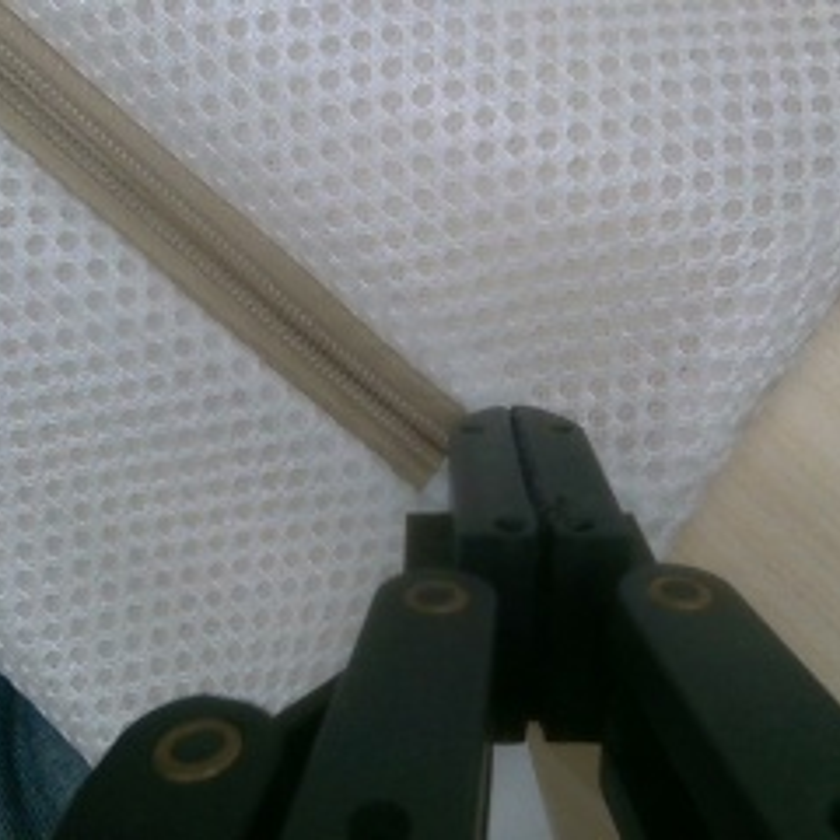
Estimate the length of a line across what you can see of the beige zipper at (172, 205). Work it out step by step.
Physical size ≈ 1.4 cm
Endpoints: (136, 246), (199, 175)
Size in pixels = √((199 - 136)² + (246 - 175)²) = 95 px
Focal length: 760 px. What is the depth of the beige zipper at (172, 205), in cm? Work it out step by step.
Depth = focal length · physical size / size in pixels = 760 · 1.4 / 95 = 11.2 cm
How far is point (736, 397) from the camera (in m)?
0.108
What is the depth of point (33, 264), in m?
0.112
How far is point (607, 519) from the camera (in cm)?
7.1
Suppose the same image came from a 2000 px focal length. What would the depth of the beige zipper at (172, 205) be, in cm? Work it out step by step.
Depth = focal length · physical size / size in pixels = 2000 · 1.4 / 95 = 29.5 cm
